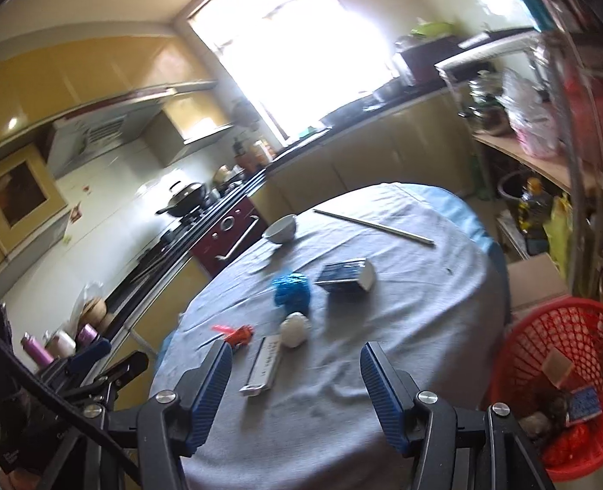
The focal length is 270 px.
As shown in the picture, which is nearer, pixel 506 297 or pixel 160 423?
pixel 160 423

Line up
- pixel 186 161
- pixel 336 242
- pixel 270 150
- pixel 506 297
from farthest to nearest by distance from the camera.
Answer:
pixel 270 150 → pixel 186 161 → pixel 336 242 → pixel 506 297

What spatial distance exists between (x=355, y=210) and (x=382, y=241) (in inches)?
8.84

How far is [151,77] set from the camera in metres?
1.305

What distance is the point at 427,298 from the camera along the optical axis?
0.328 metres

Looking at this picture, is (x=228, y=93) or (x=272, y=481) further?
(x=228, y=93)

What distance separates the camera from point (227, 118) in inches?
82.68

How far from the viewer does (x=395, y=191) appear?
68.4 centimetres

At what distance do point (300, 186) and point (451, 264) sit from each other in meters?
1.519

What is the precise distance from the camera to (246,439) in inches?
11.05

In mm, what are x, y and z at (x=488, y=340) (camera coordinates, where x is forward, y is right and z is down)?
(245, 225, 106)

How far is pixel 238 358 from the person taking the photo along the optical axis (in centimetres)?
45.5

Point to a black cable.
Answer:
(9,359)

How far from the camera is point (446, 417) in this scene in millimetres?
59

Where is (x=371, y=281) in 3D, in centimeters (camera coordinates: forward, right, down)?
(42.9, 11.7, 5.9)

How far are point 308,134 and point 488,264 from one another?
6.806ft

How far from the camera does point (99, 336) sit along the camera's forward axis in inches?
23.40

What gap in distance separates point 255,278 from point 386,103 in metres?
1.348
